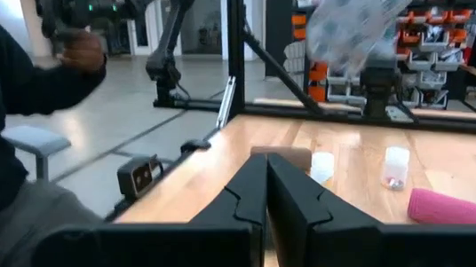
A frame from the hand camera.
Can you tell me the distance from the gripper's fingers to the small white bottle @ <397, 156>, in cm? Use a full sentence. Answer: The small white bottle @ <397, 156> is located 40.9 cm from the end effector's fingertips.
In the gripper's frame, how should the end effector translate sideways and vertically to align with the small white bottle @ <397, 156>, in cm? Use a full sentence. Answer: Aligning the claw with the small white bottle @ <397, 156> in the end effector's frame takes 23.7 cm right and 15.9 cm down.
